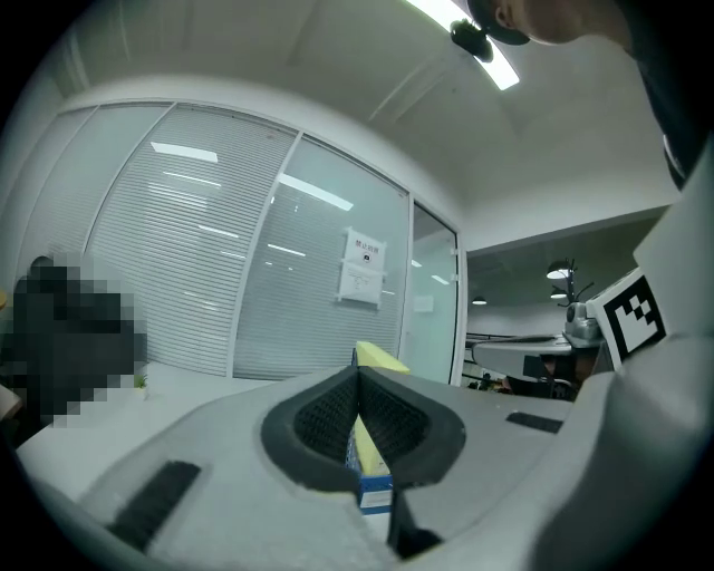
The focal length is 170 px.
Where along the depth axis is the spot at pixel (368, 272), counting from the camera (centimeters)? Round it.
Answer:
115 cm
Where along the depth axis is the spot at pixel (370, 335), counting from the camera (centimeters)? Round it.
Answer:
112 cm
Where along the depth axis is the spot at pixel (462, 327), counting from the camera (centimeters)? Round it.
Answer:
176 cm
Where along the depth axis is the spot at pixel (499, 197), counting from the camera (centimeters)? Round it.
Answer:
169 cm
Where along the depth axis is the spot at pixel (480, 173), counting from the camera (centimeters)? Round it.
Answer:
193 cm
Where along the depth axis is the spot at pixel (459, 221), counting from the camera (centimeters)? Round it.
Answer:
200 cm
